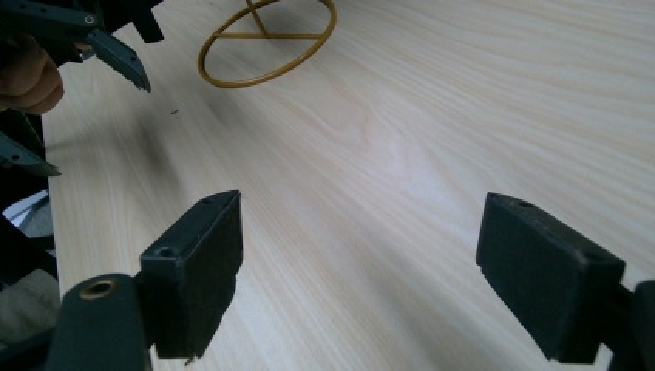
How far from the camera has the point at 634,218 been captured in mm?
156

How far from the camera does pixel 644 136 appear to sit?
0.175 m

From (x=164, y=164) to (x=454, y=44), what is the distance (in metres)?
0.260

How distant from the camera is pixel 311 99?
0.911ft

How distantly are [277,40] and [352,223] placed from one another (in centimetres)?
23.9

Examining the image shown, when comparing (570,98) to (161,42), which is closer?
(570,98)

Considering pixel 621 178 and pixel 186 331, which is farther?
pixel 621 178

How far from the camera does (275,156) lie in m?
0.253

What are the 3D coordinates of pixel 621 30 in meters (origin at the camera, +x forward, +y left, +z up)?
(0.218, -0.192, 0.101)

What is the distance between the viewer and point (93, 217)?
282 mm

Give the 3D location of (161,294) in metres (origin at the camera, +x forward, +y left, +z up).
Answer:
(0.065, 0.032, -0.021)

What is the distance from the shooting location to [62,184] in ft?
1.066

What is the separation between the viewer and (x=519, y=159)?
19.0cm

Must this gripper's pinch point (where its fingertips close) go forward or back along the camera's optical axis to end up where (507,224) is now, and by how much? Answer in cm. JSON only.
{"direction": "back", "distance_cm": 2.8}

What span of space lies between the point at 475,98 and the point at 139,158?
286 mm

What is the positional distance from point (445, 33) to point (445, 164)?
13.3 cm

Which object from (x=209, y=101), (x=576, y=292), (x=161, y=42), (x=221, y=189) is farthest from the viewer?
(x=161, y=42)

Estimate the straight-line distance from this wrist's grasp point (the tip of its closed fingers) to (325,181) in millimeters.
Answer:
114

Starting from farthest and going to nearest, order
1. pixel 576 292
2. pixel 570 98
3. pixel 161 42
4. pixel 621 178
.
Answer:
1. pixel 161 42
2. pixel 570 98
3. pixel 621 178
4. pixel 576 292

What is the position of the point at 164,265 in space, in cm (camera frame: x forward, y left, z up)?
(6.3, 3.1, -1.5)

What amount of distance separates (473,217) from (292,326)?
113 millimetres

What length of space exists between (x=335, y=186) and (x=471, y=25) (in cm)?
17.5

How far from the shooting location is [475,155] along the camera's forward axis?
20.0cm

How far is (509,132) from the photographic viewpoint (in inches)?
7.95

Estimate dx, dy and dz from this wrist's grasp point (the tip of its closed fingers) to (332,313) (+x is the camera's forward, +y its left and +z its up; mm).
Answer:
(63, 6, -60)

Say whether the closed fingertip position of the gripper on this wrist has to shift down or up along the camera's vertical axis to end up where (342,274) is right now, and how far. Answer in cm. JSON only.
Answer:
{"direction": "down", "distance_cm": 4.3}

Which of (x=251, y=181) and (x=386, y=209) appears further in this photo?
(x=251, y=181)
